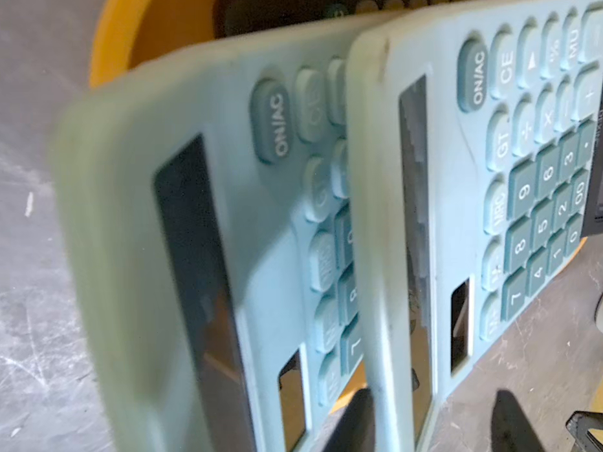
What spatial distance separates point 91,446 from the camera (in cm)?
22.1

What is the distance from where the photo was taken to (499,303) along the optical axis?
148 mm

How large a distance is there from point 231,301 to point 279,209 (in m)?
0.022

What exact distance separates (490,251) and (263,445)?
82 millimetres

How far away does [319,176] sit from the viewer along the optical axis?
0.377 ft

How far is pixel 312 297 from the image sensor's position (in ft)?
0.419

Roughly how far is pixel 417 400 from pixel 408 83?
0.087 meters

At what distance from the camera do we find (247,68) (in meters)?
0.090

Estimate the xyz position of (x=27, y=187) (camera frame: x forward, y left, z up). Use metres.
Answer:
(0.165, 0.081, 0.013)

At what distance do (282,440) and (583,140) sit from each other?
0.149 m

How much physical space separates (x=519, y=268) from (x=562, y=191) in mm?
37

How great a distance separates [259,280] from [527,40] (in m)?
0.098

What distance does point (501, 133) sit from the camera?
0.387ft

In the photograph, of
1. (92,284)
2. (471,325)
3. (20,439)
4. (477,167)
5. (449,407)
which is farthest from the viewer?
(449,407)

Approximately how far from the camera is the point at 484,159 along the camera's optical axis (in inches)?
4.69

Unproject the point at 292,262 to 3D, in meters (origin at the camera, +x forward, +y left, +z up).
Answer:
(0.117, 0.001, -0.008)

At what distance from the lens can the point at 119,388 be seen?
0.068 metres

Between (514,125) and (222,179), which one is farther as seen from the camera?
(514,125)

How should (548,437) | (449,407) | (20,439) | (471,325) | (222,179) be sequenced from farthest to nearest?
1. (548,437)
2. (449,407)
3. (20,439)
4. (471,325)
5. (222,179)

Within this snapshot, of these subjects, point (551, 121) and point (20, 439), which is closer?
point (551, 121)

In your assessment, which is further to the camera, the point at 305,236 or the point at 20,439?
the point at 20,439

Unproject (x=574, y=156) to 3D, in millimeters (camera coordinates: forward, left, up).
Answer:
(154, -110, 26)

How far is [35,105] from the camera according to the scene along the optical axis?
156 mm
